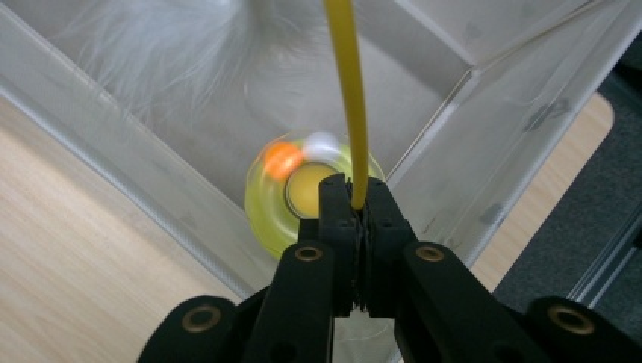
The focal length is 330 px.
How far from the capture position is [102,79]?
323mm

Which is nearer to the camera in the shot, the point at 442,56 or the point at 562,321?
the point at 562,321

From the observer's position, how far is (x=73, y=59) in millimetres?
322

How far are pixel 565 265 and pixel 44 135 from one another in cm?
133.2

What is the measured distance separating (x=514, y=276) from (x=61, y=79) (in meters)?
1.207

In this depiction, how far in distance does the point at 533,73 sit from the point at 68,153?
0.405 meters

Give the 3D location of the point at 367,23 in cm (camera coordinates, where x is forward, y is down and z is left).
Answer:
(33.9, -16.3, -4.8)

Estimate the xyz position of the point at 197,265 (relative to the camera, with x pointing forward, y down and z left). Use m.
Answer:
(0.322, 0.083, 0.121)

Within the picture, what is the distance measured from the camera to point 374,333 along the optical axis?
16.2 centimetres

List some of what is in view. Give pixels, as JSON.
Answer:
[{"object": "thin yellow rod", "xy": [347, 91]}, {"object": "yellow round toy", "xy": [291, 198]}]

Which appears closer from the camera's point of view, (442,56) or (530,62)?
(530,62)

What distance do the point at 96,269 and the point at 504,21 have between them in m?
0.438

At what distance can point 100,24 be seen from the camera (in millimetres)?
324

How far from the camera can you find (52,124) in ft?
0.438

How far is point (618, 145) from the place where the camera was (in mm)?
1075

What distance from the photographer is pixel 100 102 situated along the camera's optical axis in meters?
0.322

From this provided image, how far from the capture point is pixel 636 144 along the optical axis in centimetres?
107.9

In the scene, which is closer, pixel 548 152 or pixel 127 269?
pixel 548 152
